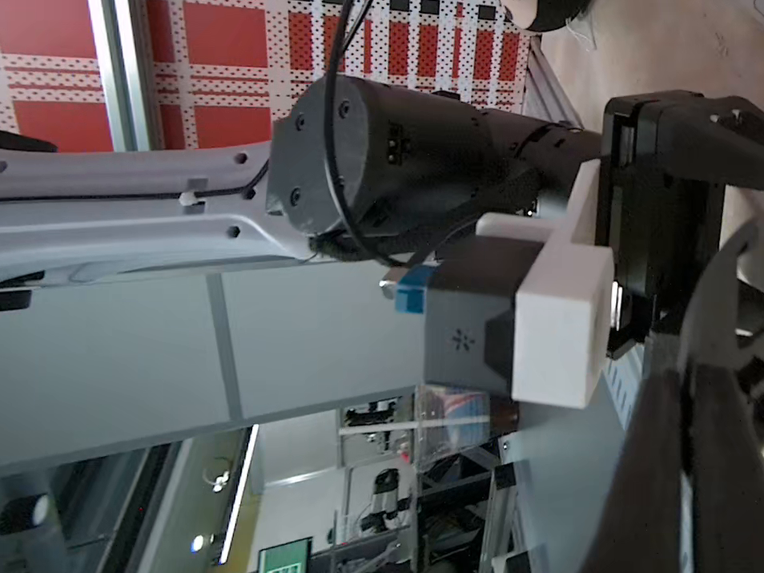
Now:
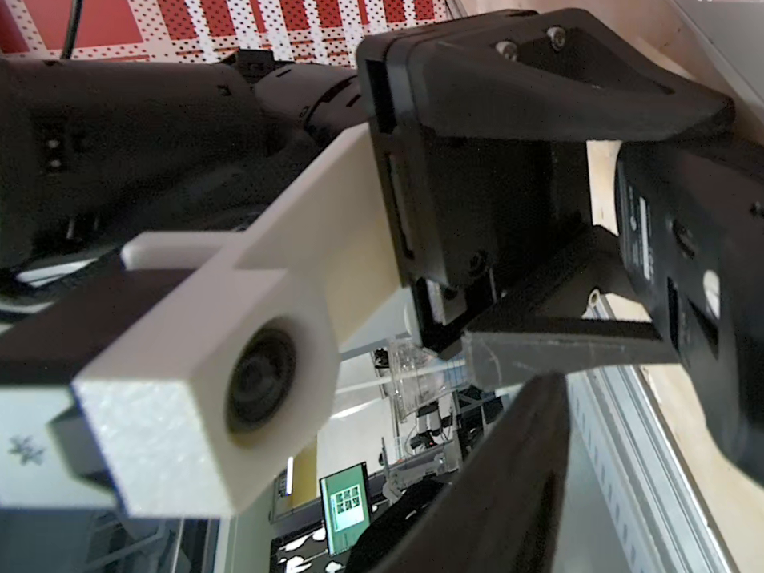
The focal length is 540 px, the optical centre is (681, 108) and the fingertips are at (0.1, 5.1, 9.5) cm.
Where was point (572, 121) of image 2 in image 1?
out of view
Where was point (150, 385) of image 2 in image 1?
[566, 302]
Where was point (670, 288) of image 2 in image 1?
out of view
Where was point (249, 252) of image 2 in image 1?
[573, 234]
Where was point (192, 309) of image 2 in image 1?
[560, 268]
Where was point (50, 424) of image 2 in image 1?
[487, 322]
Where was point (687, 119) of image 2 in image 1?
out of view
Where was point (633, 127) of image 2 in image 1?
out of view
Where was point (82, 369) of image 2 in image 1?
[519, 286]
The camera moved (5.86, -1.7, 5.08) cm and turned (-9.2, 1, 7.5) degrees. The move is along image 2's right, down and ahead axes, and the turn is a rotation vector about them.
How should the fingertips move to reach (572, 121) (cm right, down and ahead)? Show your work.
Same point in image 1: out of view, so can't triangulate
Depth ≈ 13.9 cm
Right of the camera = (x − centre x) × depth / focal length = (572 − 681) × 13.9 / 540 = -2.8 cm
Down from the camera = (y − centre y) × depth / focal length = (121 − 108) × 13.9 / 540 = 0.3 cm
From the fingertips = (right, down, depth) − fingertips = (-2.8, 0.3, 13.9) − (0.1, 5.1, 9.5) = (-2.9, -4.8, 4.4) cm
Would closing now pinch that exact spot? no
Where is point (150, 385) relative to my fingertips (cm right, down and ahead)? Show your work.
Same point in image 1: (566, 302)
Lens distortion: small
Corrected for the turn = (566, 302) rotated by (9.2, -1, -7.5) degrees = (581, 223)
Shift in x = 581 − 150 = 431 px
Pixels from centre = 581 − 681 = -100 px
Depth = (focal length × move right − pixels from centre × move ahead) / shift = (540 × 5.86 − (-100) × 5.08) / 431 = (3164.4 − (-508)) / 431 = 3672.4 / 431 = 8.5 cm
Right of the camera ≈ -8.4 cm
Down from the camera ≈ 4.1 cm
From the fingertips = (right, down, depth) − fingertips = (-8.4, 4.1, 8.5) − (0.1, 5.1, 9.5) = (-8.5, -1.0, -1.0) cm
Would closing now pinch that exact spot? no
